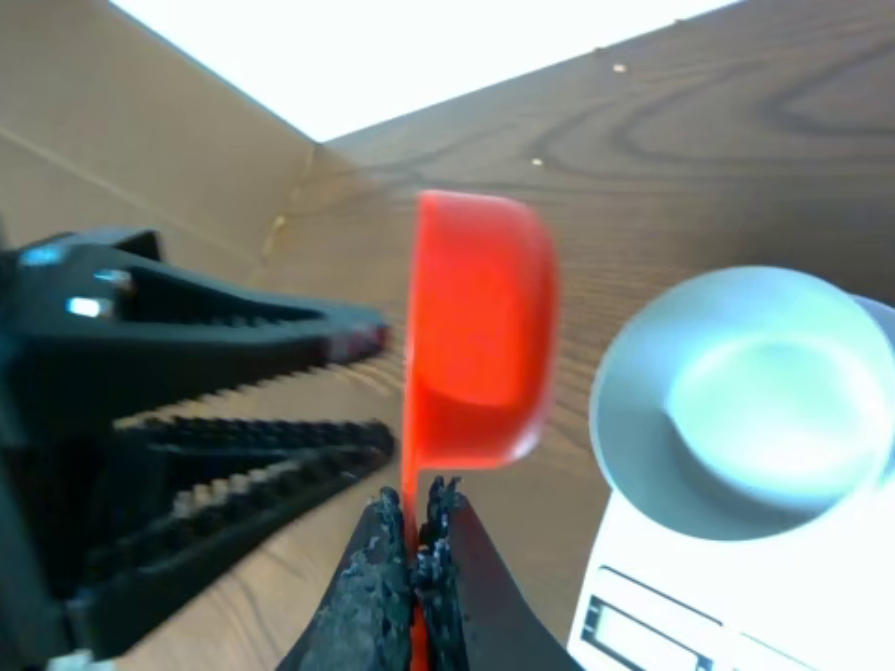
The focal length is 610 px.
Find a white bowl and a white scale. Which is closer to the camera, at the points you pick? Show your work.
White bowl: at (748, 407), depth ≈ 28.2 cm
White scale: at (860, 593), depth ≈ 23.6 cm
Compare the depths: 23.6 < 28.2
Answer: white scale
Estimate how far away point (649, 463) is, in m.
0.286
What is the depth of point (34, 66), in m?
0.763
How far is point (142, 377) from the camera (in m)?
0.109
